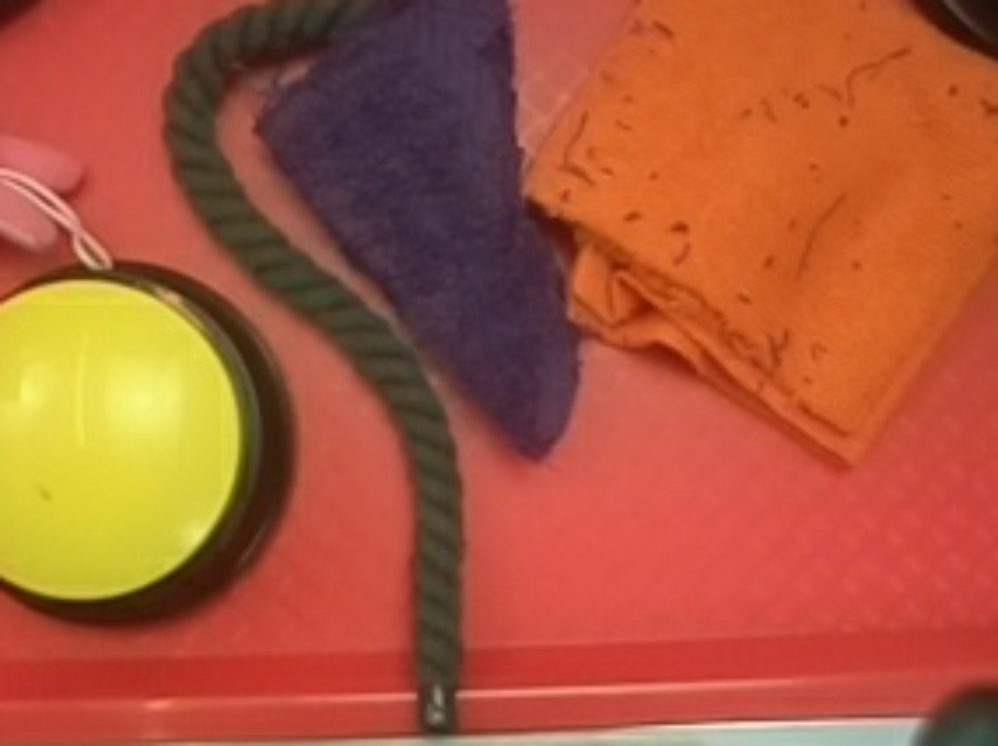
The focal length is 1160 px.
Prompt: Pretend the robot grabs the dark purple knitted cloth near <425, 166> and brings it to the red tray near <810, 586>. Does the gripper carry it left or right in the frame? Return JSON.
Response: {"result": "right"}

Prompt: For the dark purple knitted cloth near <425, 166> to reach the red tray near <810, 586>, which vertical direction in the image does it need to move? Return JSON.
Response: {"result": "down"}

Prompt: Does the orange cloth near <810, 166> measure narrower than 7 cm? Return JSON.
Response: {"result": false}

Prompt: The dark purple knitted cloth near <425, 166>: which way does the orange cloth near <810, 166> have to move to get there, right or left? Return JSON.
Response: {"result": "left"}

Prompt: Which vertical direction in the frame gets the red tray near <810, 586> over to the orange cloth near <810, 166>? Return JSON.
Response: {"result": "up"}

